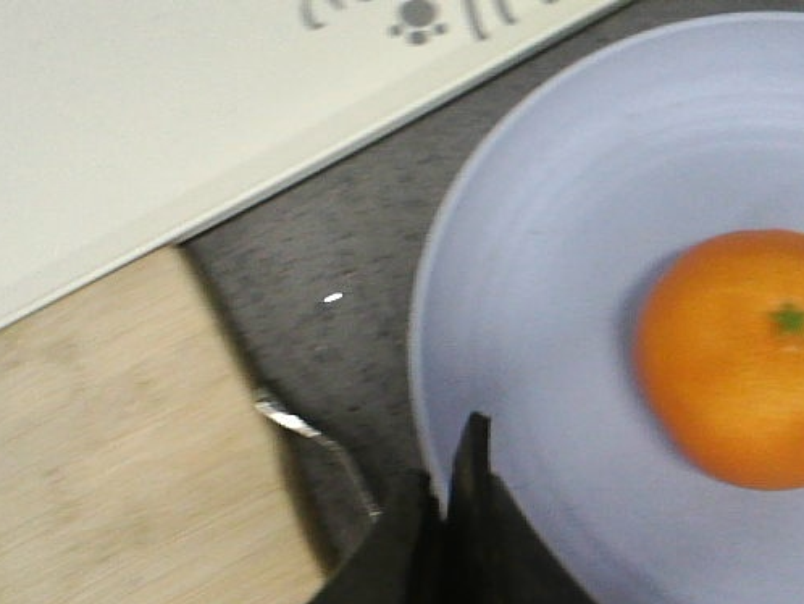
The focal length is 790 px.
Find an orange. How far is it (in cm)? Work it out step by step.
Location: (775, 357)
Edges: (776, 231), (776, 490)
Span in the image = 490 - 231 = 259 px
Physical span ≈ 6.9 cm
Distance = focal length × physical span / span in the image = 790 × 6.9 / 259 = 21.0 cm
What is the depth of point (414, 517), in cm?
10.6
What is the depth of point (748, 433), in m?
0.202
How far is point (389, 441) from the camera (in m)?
0.265
